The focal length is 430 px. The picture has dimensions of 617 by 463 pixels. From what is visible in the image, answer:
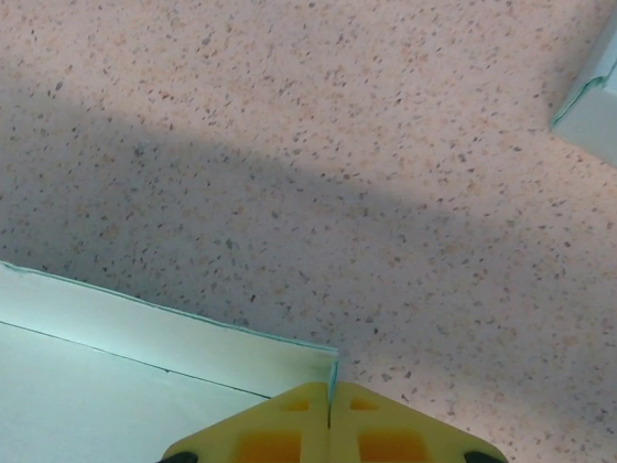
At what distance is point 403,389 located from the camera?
19.0cm

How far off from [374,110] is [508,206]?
0.083 meters

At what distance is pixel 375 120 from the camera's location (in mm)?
225

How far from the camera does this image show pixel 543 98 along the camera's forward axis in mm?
221

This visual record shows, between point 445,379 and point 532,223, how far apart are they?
8.6 centimetres

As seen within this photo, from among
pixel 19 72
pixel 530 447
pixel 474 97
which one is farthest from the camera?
pixel 19 72

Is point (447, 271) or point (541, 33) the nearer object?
point (447, 271)

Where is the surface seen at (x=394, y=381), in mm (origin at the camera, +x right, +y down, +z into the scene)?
(39, 68, 191)

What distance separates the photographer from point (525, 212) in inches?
8.11

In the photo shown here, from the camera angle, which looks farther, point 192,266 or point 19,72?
point 19,72

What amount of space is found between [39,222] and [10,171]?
3.5cm

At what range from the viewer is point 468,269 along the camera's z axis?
201 millimetres

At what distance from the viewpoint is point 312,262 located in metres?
0.208

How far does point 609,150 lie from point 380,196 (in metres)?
0.111

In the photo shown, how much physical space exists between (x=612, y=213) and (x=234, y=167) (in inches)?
7.39

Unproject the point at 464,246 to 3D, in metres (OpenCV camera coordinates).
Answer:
(0.075, 0.007, 0.204)

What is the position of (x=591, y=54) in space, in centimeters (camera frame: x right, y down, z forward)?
(14.6, -9.1, 21.9)

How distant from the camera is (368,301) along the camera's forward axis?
20.1 centimetres

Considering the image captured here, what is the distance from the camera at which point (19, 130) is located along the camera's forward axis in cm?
24.0

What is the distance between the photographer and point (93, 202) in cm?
22.6

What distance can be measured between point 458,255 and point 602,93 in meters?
0.091

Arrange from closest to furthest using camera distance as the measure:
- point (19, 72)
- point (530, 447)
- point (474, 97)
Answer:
point (530, 447)
point (474, 97)
point (19, 72)
